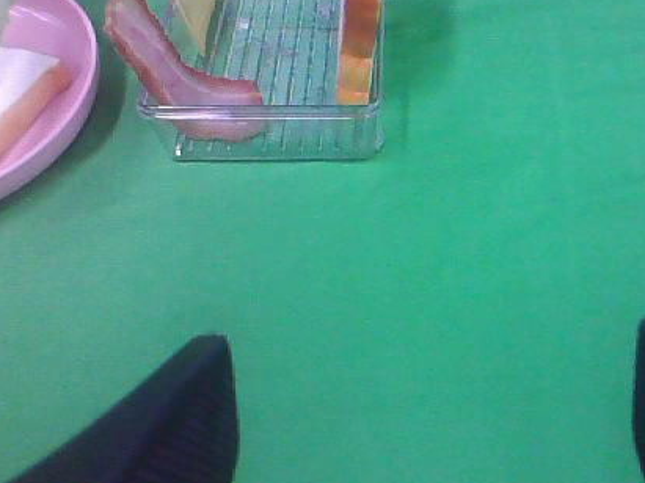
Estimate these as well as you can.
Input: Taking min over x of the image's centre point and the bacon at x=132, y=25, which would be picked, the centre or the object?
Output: the object
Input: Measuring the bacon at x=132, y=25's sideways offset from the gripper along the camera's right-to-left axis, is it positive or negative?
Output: positive
